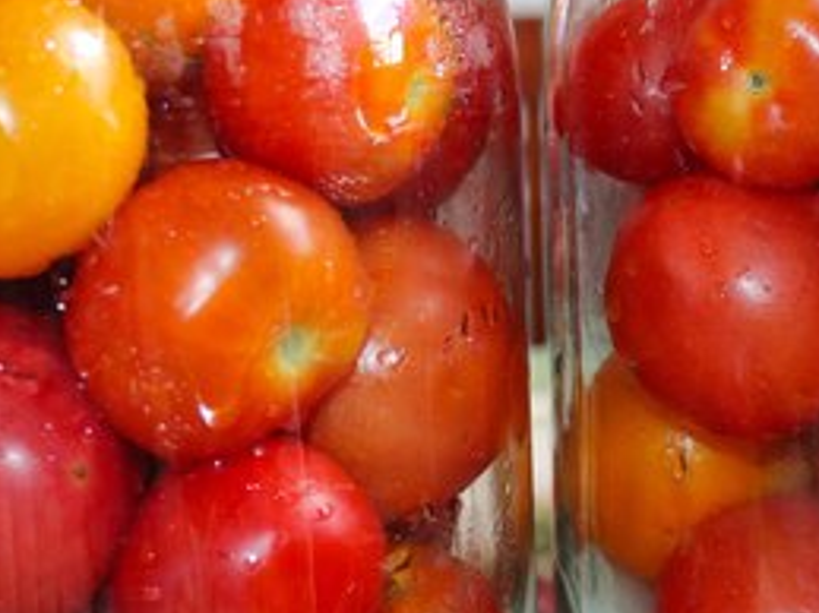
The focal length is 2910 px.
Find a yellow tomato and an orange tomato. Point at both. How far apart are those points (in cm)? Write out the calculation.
Yellow tomato: at (1, 127), depth ≈ 47.1 cm
Orange tomato: at (216, 308), depth ≈ 47.4 cm
Difference across the image ≈ 4.5 cm
Depth difference = 47.4 − 47.1 = 0.3 cm
Straight-line distance = √(difference across the image² + depth difference²) = √(4.5² + 0.3²) = 4.5 cm
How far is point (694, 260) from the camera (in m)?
0.50
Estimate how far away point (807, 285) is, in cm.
49.7
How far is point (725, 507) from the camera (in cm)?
51.2
